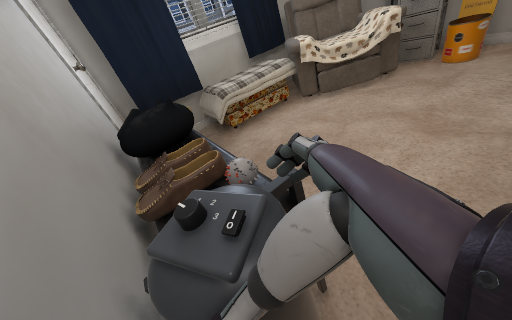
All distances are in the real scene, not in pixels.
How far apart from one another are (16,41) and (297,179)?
90.7 cm

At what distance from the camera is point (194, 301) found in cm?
13.0

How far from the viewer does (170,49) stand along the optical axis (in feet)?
6.338

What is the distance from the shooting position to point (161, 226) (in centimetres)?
49.9

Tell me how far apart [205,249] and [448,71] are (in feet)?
8.143

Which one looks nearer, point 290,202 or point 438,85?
point 290,202

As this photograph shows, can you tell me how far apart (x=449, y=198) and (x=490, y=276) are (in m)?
0.037

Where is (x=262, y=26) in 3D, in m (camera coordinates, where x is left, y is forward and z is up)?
(-0.080, 2.392, 1.646)

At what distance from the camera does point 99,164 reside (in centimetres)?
55.7

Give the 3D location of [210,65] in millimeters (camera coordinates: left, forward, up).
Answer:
(537, 2291, 1116)

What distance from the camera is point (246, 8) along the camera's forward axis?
2.211 meters

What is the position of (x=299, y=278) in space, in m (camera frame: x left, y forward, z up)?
(-0.018, 0.081, -0.050)

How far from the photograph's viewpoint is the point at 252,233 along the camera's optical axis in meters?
0.148

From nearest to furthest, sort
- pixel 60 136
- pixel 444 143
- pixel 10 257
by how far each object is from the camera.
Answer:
pixel 10 257
pixel 60 136
pixel 444 143

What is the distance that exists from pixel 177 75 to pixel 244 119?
0.839 m

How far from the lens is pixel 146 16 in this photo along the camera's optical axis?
68.93 inches

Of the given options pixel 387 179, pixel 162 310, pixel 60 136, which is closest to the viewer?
pixel 387 179

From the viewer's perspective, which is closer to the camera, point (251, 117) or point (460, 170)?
point (460, 170)

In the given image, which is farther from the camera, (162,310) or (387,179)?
(162,310)

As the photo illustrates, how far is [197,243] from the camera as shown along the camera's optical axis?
0.153 m

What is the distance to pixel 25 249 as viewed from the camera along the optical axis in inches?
7.91

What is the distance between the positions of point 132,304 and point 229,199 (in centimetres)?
27.8

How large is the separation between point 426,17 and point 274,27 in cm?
156.3
